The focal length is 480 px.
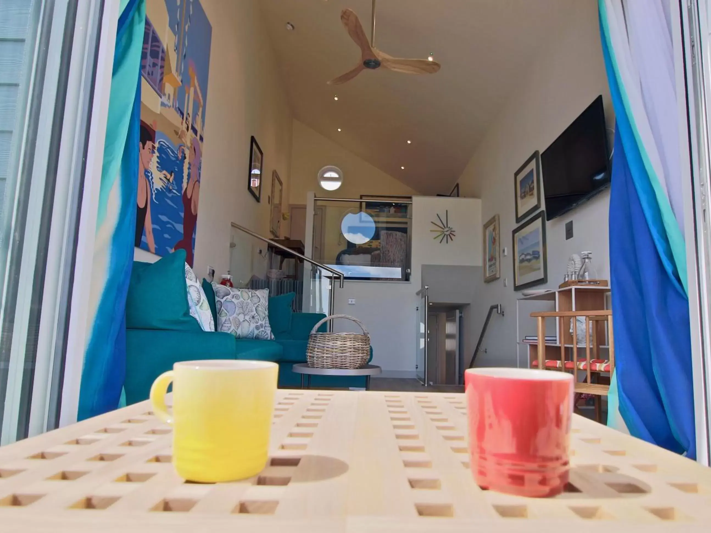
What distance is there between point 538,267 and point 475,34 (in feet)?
7.80

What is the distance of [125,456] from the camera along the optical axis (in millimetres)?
458

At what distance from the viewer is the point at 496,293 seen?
5.79 meters

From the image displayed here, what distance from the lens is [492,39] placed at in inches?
185

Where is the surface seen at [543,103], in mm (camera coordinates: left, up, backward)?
(-1735, 1500, -4386)

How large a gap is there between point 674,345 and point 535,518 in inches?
63.5

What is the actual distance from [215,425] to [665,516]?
35 cm

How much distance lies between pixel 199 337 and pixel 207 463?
1929 mm

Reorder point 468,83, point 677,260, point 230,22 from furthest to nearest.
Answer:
1. point 468,83
2. point 230,22
3. point 677,260

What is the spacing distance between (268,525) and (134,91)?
6.36 ft

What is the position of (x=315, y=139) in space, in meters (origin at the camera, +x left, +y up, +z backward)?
(0.80, 2.57, -9.76)

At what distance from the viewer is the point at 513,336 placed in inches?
192

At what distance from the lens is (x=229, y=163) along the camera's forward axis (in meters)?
4.64

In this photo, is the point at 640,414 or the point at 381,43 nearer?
the point at 640,414

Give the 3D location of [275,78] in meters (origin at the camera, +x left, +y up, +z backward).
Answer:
(1.14, 2.69, -6.96)

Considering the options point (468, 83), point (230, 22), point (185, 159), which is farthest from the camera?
point (468, 83)

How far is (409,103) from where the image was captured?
6.62 m

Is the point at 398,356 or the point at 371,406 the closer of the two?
the point at 371,406

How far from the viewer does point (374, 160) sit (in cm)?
948

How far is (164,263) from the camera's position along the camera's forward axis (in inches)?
92.8

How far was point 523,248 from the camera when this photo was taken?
4818 millimetres

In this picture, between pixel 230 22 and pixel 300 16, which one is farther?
pixel 300 16

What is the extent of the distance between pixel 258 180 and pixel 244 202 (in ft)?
2.18
